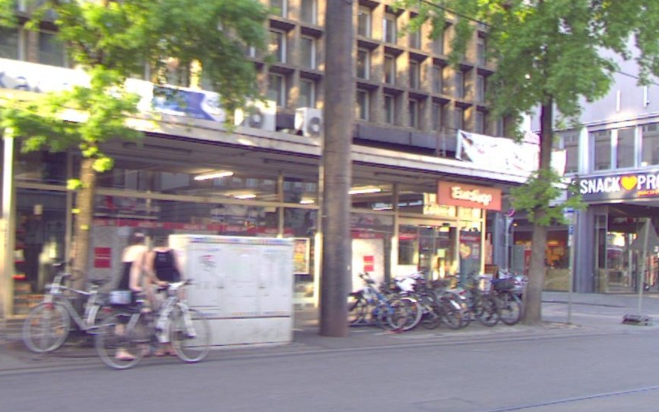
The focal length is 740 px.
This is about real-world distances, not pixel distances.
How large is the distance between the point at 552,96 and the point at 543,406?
931 cm

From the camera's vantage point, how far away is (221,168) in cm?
1844

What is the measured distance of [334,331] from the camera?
12.8m

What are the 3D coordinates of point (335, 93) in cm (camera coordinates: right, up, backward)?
(6, 186, -1319)

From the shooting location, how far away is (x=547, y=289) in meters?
34.7

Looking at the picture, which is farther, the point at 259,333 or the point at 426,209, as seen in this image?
the point at 426,209

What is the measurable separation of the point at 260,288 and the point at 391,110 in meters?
10.3

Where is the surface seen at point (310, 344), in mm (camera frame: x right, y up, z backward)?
(-307, -2026, -11221)

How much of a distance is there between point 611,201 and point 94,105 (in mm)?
30707

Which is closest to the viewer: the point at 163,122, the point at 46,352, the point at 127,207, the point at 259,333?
the point at 46,352

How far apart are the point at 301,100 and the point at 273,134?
402 cm

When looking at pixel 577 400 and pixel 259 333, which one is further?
pixel 259 333

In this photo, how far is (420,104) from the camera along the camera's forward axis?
21.2 m

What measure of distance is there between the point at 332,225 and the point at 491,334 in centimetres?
359

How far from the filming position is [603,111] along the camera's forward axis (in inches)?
1381

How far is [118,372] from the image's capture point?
8230mm

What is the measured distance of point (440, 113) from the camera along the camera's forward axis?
71.8 ft

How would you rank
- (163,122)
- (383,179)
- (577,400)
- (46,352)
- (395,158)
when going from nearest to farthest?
(577,400)
(46,352)
(163,122)
(395,158)
(383,179)

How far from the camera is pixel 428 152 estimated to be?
21.4 metres

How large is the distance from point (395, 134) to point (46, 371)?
13583 millimetres

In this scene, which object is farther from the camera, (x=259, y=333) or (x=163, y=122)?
(x=163, y=122)

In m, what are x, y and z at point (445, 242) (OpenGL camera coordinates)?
(3.41, -1.09, -23.14)

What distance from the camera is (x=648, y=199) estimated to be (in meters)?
37.0
